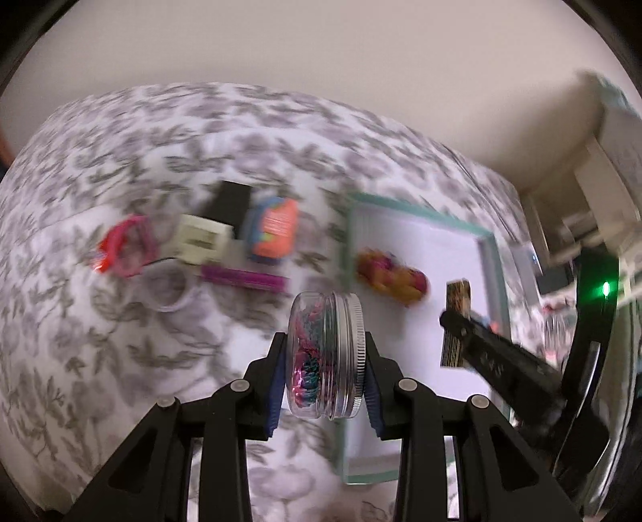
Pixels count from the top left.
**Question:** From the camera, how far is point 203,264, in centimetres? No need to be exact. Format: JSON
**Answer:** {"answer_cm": 21}

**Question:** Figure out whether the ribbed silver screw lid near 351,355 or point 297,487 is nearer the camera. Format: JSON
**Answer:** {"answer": "ribbed silver screw lid near 351,355"}

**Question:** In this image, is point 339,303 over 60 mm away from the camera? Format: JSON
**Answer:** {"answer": true}

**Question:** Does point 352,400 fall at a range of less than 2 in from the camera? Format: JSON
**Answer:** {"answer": false}

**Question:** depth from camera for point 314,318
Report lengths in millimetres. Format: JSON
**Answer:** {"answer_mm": 112}

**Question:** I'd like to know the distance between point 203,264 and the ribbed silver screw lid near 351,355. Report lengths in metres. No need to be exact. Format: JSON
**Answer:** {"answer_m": 0.17}

